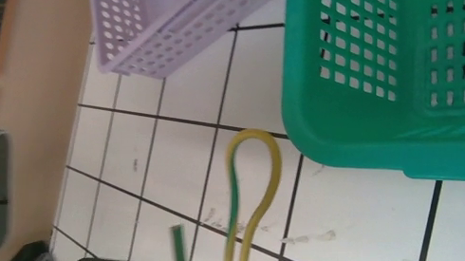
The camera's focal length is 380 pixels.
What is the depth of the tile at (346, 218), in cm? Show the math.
Real size: about 9.3 cm
Opposite edges: (294, 207), (422, 235)
Size in pixels = sqrt((422 - 294)^2 + (235 - 207)^2) = 131 px
Depth = focal length * real size / size in pixels = 380 * 9.3 / 131 = 27.0 cm
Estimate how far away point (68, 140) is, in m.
0.606
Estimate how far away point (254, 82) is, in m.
0.353
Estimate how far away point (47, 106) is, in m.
0.647
